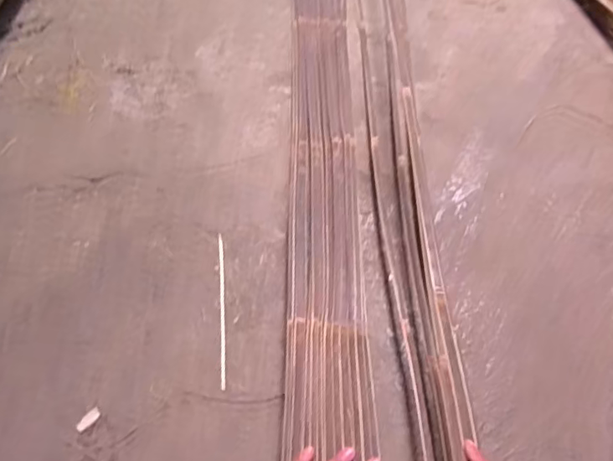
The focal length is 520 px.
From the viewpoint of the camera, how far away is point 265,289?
2.692ft

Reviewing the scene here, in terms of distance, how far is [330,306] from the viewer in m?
0.74

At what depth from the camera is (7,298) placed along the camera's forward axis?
0.82 meters

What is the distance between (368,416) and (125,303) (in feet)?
1.34

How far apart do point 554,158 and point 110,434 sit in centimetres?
85.5

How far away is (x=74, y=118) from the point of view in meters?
1.05

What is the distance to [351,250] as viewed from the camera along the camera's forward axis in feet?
2.63

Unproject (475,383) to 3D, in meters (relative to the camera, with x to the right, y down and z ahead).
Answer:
(0.236, 0.214, 0.732)

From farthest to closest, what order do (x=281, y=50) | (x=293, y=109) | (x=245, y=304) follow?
(x=281, y=50), (x=293, y=109), (x=245, y=304)

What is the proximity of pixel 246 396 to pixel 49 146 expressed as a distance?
2.075 ft

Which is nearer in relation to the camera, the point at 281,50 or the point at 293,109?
the point at 293,109

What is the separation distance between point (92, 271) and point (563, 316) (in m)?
0.74

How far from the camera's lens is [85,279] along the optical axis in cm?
83.7

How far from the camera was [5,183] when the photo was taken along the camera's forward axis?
0.96 m

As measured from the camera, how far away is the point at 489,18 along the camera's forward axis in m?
1.16

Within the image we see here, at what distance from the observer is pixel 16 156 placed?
997 mm

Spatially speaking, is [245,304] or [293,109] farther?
[293,109]

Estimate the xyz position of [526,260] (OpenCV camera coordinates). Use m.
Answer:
(0.356, 0.048, 0.847)

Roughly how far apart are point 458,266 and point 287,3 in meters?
0.75

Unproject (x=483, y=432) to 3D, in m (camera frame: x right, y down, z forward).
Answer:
(0.234, 0.266, 0.693)

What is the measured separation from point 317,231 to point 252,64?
1.584 ft

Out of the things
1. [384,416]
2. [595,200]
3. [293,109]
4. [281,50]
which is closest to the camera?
[384,416]

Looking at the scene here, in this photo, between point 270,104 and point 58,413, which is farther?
point 270,104
